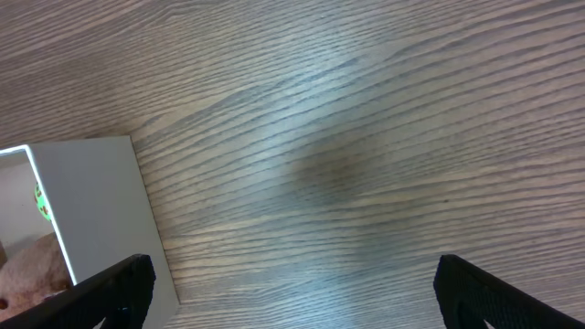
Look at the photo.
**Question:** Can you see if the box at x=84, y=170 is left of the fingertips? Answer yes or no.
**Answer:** yes

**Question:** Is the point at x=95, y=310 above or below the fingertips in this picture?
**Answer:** below

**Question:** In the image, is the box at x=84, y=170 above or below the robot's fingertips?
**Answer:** above

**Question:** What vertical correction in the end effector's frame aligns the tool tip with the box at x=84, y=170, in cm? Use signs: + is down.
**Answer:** 2.7

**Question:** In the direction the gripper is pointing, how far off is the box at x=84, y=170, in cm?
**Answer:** 13.0

